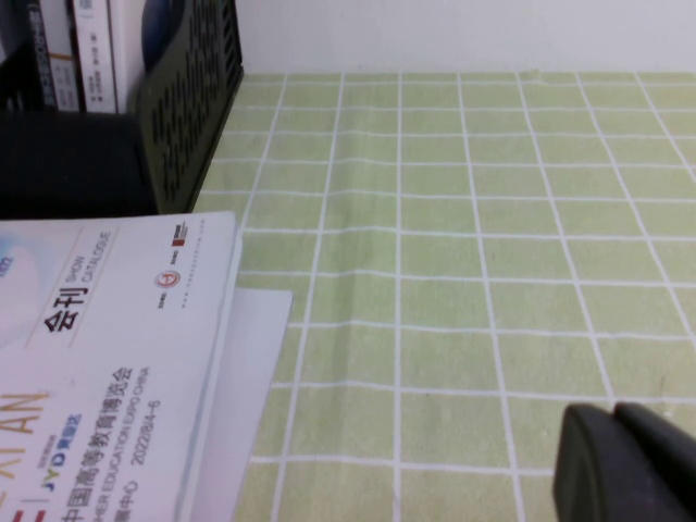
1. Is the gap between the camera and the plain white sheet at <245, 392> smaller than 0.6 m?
Yes
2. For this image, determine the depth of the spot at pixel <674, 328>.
~0.33 m
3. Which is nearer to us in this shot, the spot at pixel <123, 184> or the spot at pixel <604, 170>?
The spot at pixel <123, 184>
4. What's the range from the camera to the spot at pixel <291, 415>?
~0.29 m
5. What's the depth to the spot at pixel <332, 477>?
~0.27 m
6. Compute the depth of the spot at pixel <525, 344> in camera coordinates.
~0.33 m
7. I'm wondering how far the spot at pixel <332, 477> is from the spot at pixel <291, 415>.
~0.04 m
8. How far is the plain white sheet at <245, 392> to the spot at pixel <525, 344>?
~0.14 m
